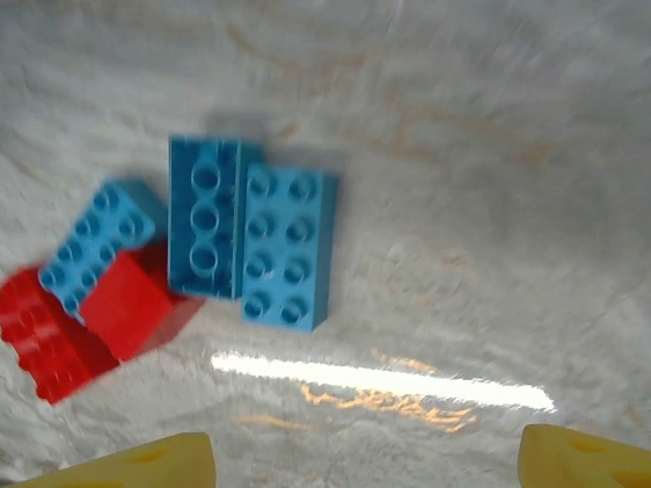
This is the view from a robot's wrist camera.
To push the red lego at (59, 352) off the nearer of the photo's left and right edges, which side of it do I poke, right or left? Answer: right
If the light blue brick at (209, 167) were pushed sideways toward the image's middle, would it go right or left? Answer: right
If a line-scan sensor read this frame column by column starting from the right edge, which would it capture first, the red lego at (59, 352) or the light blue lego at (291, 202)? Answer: the light blue lego
